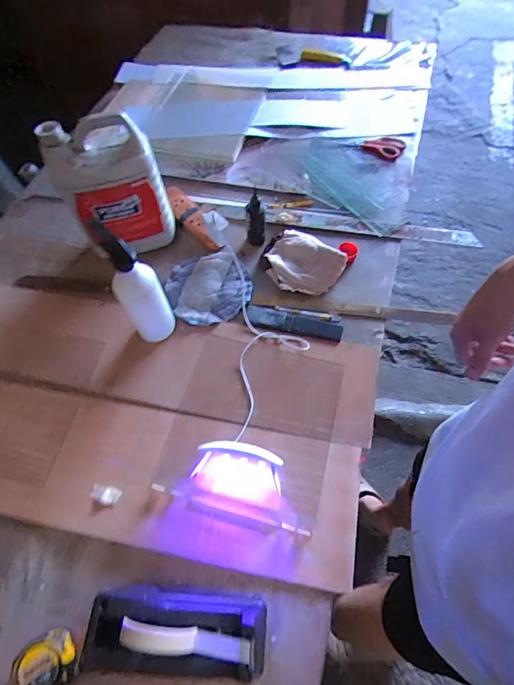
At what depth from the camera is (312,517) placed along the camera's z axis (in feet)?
1.87

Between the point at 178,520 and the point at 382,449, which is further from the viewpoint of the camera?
the point at 382,449

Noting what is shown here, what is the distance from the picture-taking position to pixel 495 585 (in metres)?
0.35

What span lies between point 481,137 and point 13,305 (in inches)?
98.69

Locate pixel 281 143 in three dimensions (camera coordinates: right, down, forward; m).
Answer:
(0.062, -0.509, 0.989)

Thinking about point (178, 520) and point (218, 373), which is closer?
point (178, 520)

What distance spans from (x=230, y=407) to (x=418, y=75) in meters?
1.15

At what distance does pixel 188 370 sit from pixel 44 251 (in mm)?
449

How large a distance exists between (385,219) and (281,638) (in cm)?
77.6

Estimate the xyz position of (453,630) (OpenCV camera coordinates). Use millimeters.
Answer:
(230, 337, 453)

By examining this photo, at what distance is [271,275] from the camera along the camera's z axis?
30.20 inches

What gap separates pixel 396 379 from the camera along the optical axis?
4.952 feet

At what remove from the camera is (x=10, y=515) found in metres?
0.59

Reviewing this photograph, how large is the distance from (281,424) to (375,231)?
0.47m

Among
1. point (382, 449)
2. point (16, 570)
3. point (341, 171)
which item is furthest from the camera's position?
point (382, 449)

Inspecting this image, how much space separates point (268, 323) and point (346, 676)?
912 mm

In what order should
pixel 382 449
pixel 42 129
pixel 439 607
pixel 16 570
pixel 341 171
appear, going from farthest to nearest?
1. pixel 382 449
2. pixel 341 171
3. pixel 42 129
4. pixel 16 570
5. pixel 439 607

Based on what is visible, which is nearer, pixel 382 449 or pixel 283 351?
pixel 283 351

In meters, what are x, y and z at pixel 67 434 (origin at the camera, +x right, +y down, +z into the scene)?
(-0.320, 0.155, 0.651)

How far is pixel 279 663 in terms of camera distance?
491 mm

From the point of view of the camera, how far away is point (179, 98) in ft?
3.33

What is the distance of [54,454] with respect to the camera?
636 millimetres

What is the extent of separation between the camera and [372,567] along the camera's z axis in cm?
114.5
